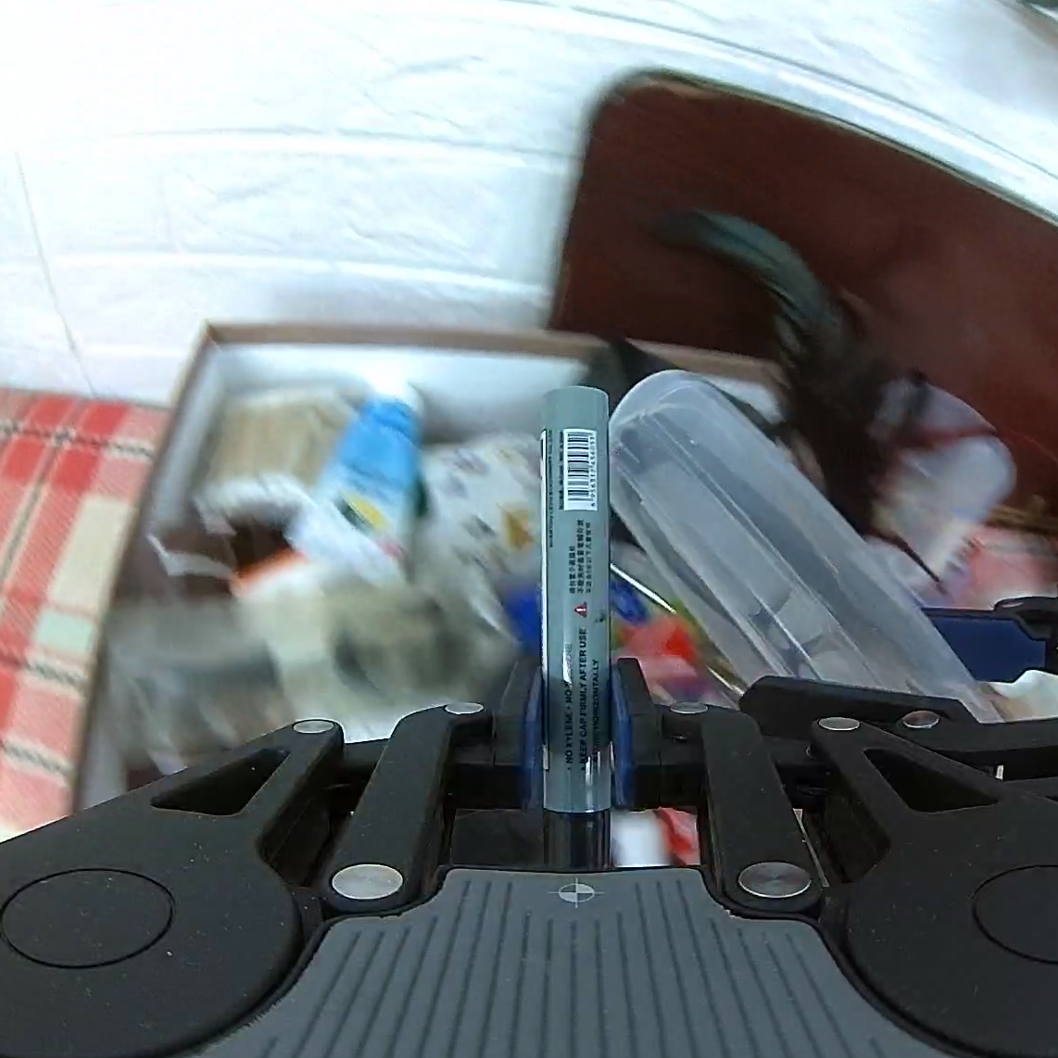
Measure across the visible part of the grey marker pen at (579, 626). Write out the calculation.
Real size ≈ 1.5 cm
Edge pixels: (543, 626), (610, 626)
Size in the image = 610 - 543 = 67 px
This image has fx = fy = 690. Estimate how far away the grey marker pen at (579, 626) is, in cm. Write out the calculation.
Distance = focal length · real size / size in the image = 690 · 1.5 / 67 = 15.4 cm
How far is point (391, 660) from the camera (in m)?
0.233
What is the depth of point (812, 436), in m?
0.322
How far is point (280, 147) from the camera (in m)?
0.284
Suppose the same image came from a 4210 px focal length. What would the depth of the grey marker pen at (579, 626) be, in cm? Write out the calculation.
Distance = focal length · real size / size in the image = 4210 · 1.5 / 67 = 94.3 cm
